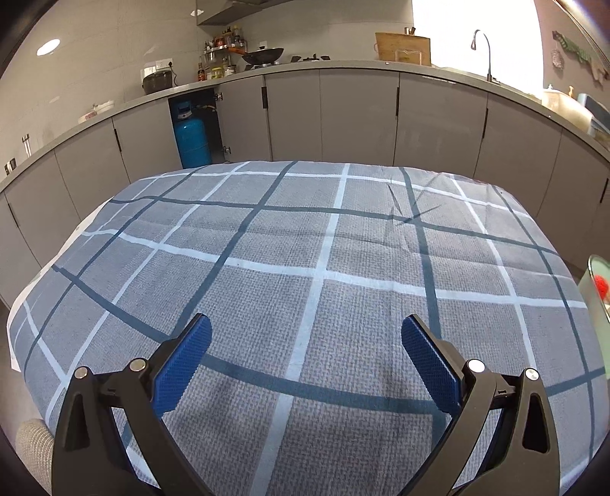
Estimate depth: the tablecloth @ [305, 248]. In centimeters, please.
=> ~24.2 cm
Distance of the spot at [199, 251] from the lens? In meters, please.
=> ~0.252 m
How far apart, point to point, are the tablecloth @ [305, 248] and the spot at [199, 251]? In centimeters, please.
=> ~12.2 cm
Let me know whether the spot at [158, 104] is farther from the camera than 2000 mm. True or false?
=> False
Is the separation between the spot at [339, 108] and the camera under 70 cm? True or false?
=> False
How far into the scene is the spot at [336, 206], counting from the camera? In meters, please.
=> ~0.300 m
